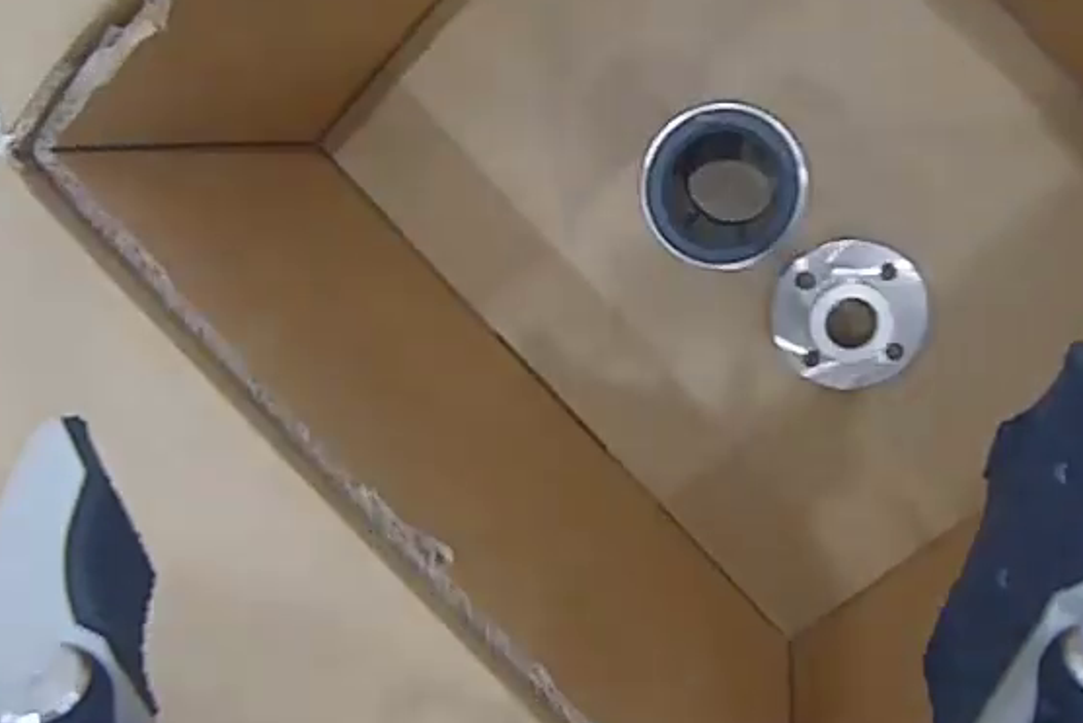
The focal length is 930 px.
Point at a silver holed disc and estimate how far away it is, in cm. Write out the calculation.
Position in the image: (850, 316)
Edges: (772, 313), (928, 313)
Size in pixels = 928 - 772 = 156 px
Real size ≈ 5.8 cm
Distance from the camera = focal length × real size / size in pixels = 930 × 5.8 / 156 = 34.6 cm
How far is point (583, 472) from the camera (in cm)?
35.2
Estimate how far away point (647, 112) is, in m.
0.351
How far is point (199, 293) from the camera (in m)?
0.252
